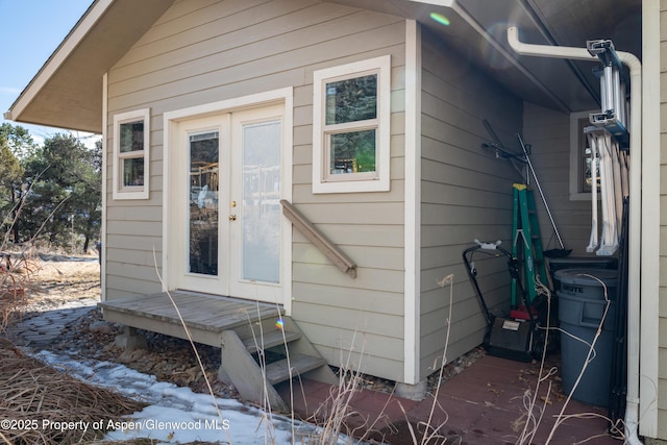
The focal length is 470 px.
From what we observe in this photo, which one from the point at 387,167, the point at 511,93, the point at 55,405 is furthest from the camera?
the point at 511,93

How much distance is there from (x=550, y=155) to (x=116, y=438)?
15.6 ft

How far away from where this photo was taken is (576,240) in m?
4.94

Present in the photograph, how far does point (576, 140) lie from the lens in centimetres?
496

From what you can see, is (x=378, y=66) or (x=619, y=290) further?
(x=378, y=66)

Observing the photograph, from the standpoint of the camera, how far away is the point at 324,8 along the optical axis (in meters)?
3.71

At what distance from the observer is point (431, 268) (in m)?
3.46

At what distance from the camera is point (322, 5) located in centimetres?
372

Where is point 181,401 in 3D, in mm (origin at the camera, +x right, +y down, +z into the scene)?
(-1027, 1215, 3176)

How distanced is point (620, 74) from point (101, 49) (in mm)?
5082

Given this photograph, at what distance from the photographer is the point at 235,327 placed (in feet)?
11.4

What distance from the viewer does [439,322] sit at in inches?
141

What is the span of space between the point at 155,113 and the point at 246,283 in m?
2.20

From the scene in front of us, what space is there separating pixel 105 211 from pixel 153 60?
191cm

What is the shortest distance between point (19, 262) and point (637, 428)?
386 centimetres

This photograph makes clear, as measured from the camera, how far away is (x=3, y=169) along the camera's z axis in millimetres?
12867

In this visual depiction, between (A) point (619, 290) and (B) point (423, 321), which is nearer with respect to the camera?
(A) point (619, 290)

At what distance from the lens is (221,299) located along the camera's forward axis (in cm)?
442

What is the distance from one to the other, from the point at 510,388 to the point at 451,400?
1.74 ft

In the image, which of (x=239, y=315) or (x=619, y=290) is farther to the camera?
(x=239, y=315)

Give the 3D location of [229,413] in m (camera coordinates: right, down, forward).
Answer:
(-0.65, 1.20, 2.95)

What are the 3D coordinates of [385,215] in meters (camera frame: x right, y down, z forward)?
(0.37, -0.05, 3.37)

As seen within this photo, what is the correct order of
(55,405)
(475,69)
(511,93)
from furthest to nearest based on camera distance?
(511,93), (475,69), (55,405)
